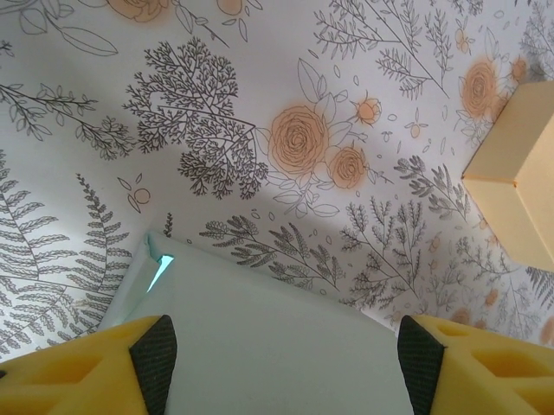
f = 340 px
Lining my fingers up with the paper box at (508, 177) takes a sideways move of 6.6 inches to the right.
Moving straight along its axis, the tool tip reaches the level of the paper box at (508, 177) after 6.5 inches.
